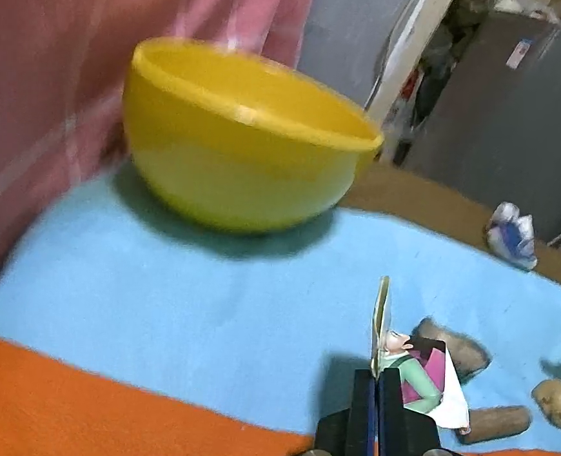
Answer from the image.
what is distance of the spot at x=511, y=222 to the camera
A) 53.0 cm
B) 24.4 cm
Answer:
B
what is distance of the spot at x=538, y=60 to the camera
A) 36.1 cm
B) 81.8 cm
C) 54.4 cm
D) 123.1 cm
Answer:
B
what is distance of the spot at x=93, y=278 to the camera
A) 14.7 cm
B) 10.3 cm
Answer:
A
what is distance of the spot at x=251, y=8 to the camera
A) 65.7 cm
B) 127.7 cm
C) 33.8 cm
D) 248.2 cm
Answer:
C
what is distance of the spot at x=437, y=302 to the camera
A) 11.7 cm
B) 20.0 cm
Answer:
B
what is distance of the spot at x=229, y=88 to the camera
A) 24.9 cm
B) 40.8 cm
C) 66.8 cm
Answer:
A
